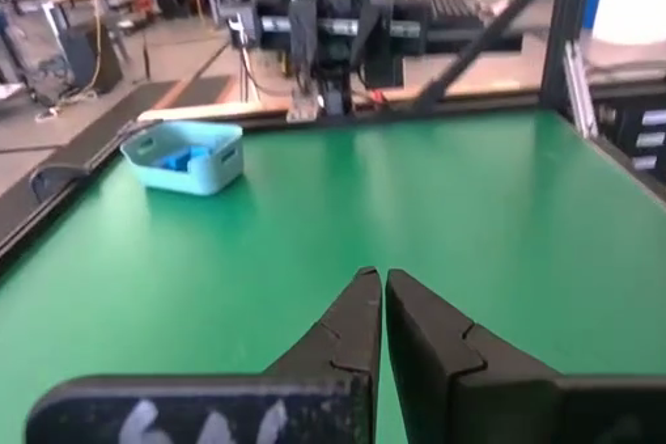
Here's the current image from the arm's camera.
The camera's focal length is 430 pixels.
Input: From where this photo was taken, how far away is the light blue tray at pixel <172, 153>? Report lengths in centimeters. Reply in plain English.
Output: Along the camera's viewing axis, the light blue tray at pixel <172, 153> is 64 centimeters out.
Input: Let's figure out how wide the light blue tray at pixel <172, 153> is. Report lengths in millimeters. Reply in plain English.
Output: The real-world width of the light blue tray at pixel <172, 153> is close to 171 millimeters.
